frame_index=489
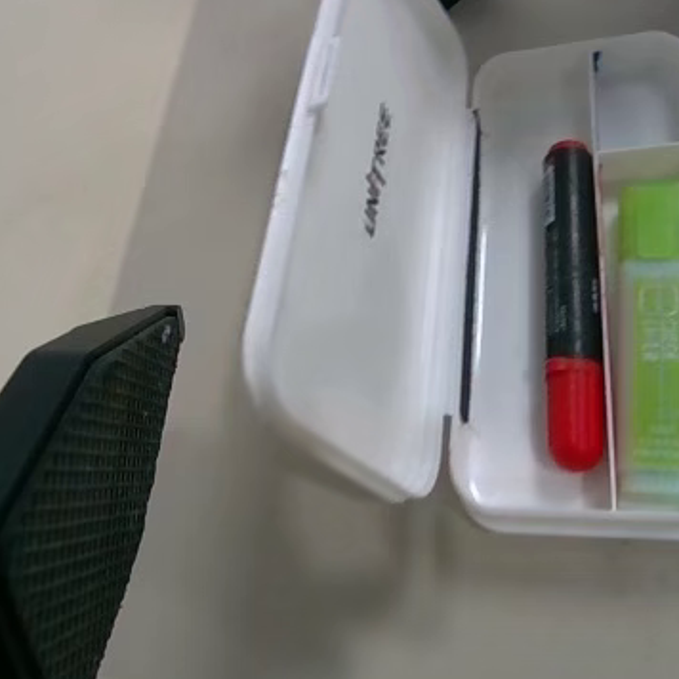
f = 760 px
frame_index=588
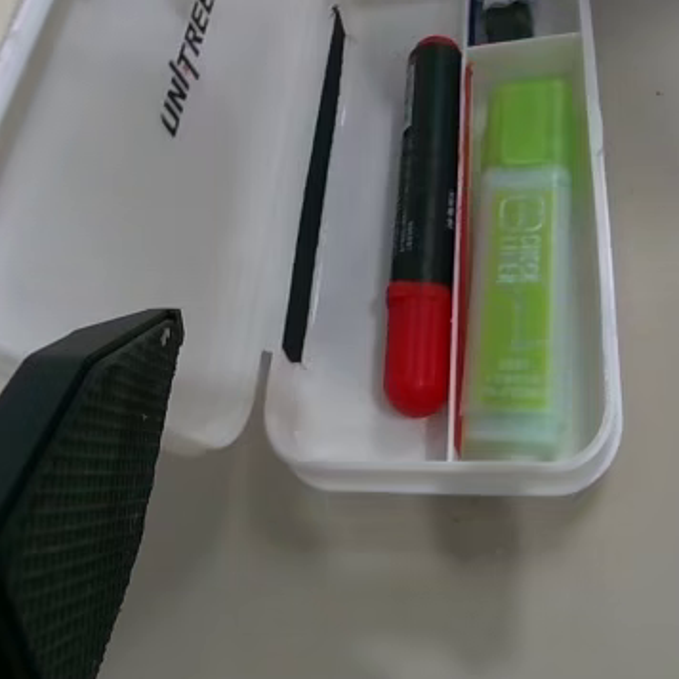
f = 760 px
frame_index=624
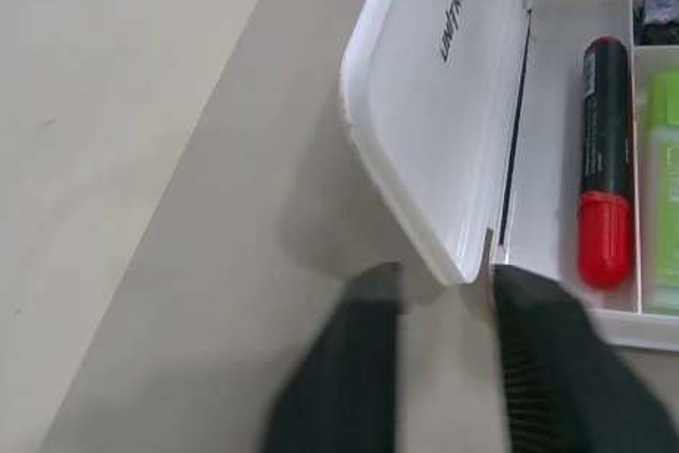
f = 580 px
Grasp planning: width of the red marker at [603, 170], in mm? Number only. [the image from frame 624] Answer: 19
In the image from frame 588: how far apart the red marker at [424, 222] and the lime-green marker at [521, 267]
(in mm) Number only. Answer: 30
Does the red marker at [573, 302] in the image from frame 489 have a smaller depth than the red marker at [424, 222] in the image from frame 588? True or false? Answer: false
